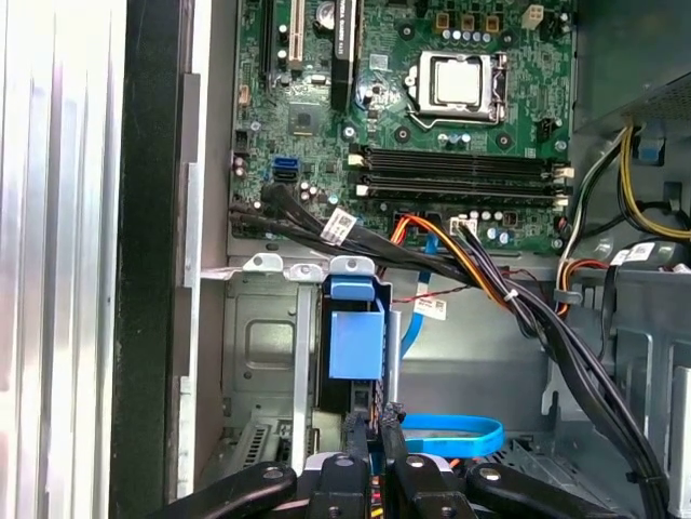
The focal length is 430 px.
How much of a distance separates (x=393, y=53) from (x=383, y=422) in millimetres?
260

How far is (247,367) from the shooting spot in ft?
1.039

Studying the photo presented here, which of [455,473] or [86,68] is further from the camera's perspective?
[86,68]

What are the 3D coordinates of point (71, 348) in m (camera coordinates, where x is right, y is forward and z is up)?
(-0.203, 0.316, -0.062)

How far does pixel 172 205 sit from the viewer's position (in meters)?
0.146

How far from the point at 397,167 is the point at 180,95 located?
0.177 metres

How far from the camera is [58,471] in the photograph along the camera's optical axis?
0.317 m

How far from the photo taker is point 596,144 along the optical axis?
1.063ft

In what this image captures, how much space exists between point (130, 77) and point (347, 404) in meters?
0.144

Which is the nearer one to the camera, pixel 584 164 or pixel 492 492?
pixel 492 492

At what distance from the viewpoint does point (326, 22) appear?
0.972 ft

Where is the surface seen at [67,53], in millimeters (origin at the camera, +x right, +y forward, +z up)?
(-204, 311, 156)

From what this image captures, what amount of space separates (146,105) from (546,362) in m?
0.324

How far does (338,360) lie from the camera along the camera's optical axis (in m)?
0.166

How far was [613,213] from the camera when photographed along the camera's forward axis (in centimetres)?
32.6

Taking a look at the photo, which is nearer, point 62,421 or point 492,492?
point 492,492

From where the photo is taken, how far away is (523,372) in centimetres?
33.4
